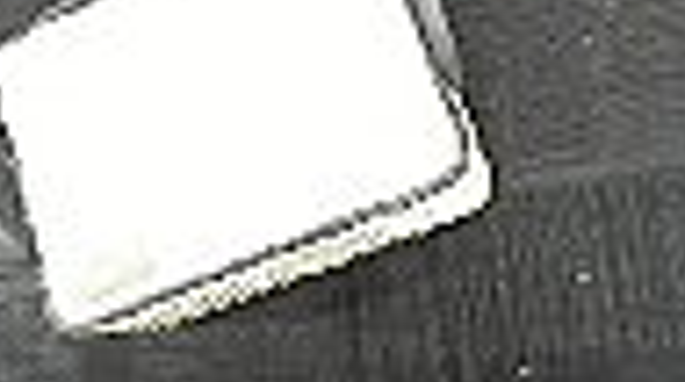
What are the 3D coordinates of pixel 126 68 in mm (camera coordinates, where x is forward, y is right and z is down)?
(543, -187, -105)

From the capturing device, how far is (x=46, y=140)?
1.819 ft

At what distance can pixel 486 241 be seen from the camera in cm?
59.9

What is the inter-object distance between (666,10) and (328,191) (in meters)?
0.36

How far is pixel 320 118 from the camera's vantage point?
47.8 centimetres

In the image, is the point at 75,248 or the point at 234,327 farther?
the point at 234,327

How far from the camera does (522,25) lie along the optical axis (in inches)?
24.46

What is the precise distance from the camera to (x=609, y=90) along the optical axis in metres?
0.59

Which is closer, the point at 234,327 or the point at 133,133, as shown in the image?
the point at 133,133

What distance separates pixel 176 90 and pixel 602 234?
0.39 meters

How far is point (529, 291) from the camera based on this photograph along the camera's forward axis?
1.903 ft

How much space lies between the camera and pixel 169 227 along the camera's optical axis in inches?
19.81

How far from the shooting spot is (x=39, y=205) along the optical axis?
54.6 centimetres

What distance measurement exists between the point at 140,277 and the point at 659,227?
44.5cm

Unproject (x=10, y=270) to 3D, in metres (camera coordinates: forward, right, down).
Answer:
(0.760, -0.411, 0.098)

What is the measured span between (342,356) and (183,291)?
0.20 metres

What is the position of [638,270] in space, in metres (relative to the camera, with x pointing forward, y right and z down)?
(0.556, 0.258, 0.070)

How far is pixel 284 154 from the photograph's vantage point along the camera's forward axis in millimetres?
482

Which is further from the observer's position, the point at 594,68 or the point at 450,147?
the point at 594,68

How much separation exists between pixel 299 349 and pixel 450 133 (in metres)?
0.30

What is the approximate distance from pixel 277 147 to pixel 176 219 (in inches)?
4.02
